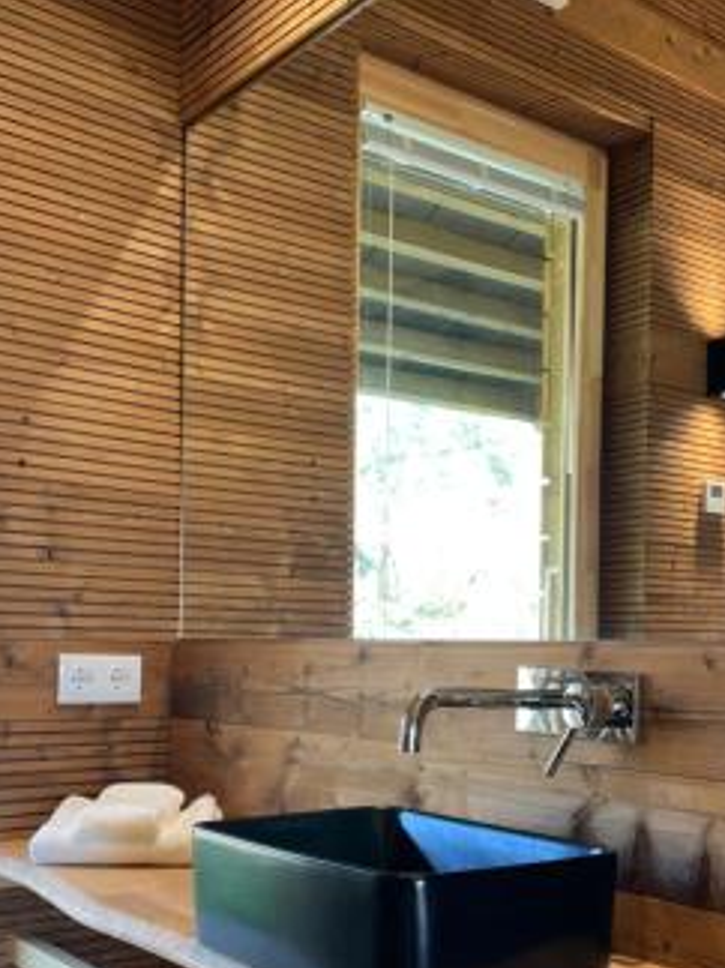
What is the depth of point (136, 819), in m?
1.76
